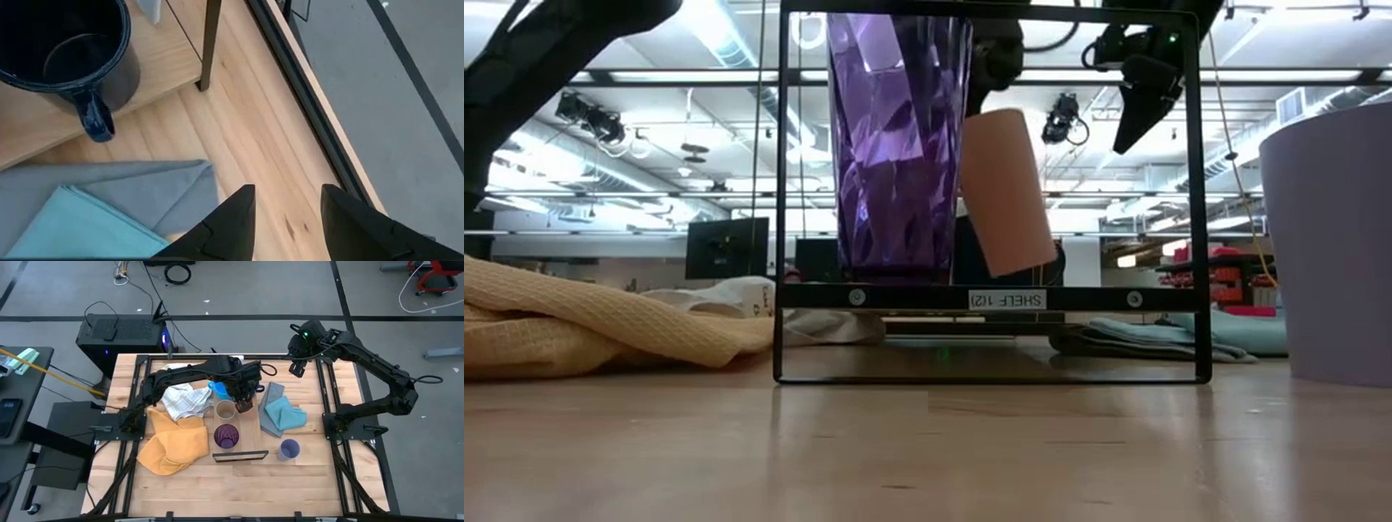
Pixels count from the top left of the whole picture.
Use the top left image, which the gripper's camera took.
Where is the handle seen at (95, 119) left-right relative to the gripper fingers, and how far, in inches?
5.4in left

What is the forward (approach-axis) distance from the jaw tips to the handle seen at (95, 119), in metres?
around 0.120m

